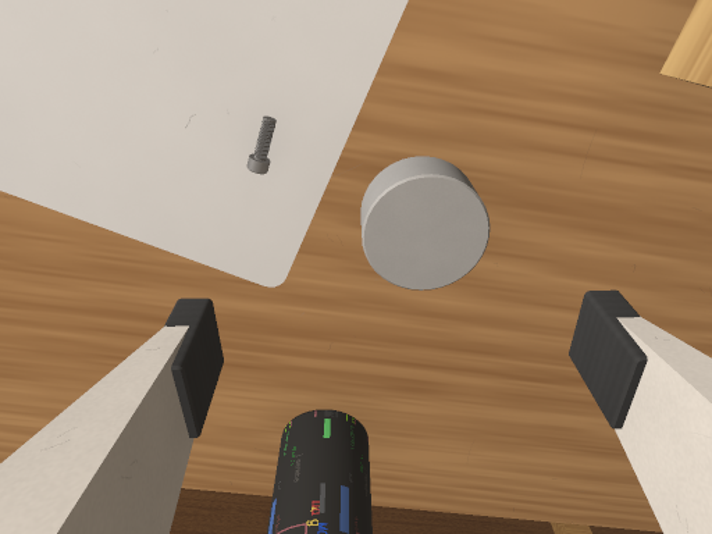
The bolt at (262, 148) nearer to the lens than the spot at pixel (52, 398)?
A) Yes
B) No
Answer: A)
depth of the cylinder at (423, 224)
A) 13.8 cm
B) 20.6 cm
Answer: B)
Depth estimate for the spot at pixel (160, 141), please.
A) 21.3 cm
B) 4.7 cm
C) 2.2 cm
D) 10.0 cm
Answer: A)
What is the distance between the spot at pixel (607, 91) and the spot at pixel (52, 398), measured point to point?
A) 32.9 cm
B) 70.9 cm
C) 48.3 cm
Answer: A)
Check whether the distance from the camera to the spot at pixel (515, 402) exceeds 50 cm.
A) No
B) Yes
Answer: A)
